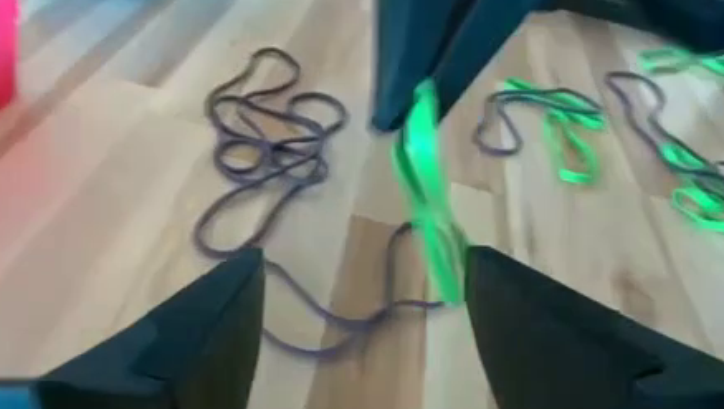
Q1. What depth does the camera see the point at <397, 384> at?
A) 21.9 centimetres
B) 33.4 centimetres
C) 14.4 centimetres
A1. A) 21.9 centimetres

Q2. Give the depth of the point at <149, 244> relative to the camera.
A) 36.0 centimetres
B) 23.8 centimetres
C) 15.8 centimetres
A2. B) 23.8 centimetres

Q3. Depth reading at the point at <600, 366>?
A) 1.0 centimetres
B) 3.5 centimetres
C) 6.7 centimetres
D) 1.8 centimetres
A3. C) 6.7 centimetres

